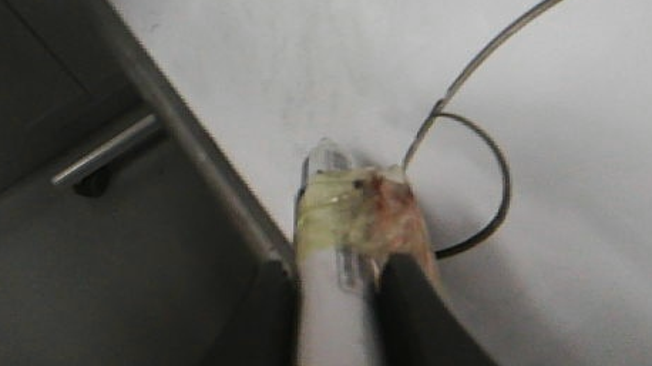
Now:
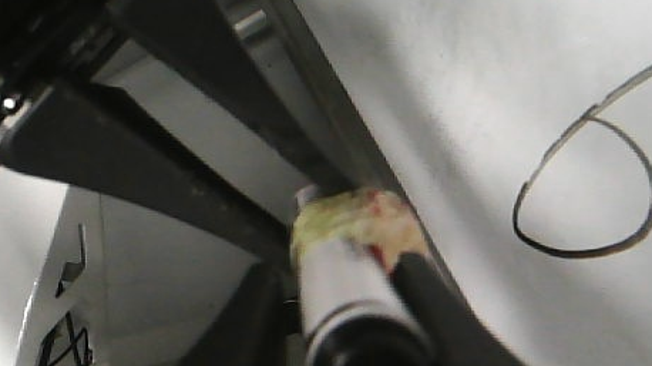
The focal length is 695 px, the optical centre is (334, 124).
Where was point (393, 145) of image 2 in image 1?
[265, 183]
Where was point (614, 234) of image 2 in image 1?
[473, 221]
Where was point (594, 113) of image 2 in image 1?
[440, 108]
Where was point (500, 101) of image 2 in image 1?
[357, 116]
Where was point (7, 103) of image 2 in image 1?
out of view
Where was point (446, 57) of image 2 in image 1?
[303, 84]
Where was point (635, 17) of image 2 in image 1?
[460, 12]
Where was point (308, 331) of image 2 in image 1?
on the gripper
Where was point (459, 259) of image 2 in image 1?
hidden
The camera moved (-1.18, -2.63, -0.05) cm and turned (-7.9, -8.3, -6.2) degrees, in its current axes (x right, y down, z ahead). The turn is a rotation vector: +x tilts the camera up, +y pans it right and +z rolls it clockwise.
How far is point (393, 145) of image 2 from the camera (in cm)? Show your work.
Same point in image 1: (265, 183)
Lens distortion: small
Without the rotation = (265, 183) rotated by (7.9, 8.3, 6.2) degrees = (365, 85)
Shift in y = 85 - 145 = -60 px
Pixels from centre = 85 - 124 = -39 px
Depth = (focal length * move down - pixels from centre * move ahead) / shift = (695 * (-2.63) - (-39) * (-0.05)) / (-60) = (-1827.85 - 1.95) / (-60) = -1829.8 / (-60) = 30.5 cm
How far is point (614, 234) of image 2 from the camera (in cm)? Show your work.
Same point in image 1: (473, 221)
Lens distortion: small
Without the rotation = (473, 221) rotated by (7.9, 8.3, 6.2) degrees = (573, 147)
Shift in y = 147 - 234 = -87 px
Pixels from centre = 147 - 124 = 23 px
Depth = (focal length * move down - pixels from centre * move ahead) / shift = (695 * (-2.63) - 23 * (-0.05)) / (-87) = (-1827.85 - (-1.15)) / (-87) = -1826.7 / (-87) = 21.0 cm
